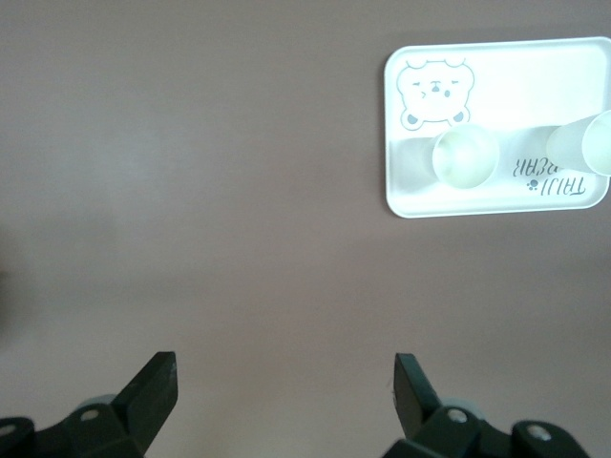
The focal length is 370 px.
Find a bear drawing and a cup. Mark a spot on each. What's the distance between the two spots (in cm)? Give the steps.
Bear drawing: at (433, 88), depth: about 48.5 cm
Cup: at (465, 152), depth: about 50.1 cm
Difference across the image: about 9.4 cm
Depth difference = 50.1 - 48.5 = 1.6 cm
Distance = sqrt(difference across the image^2 + depth difference^2) = sqrt(9.4^2 + 1.6^2) = 9.5 cm
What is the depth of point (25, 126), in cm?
48.7
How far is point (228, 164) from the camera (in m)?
0.501
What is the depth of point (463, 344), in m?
0.554
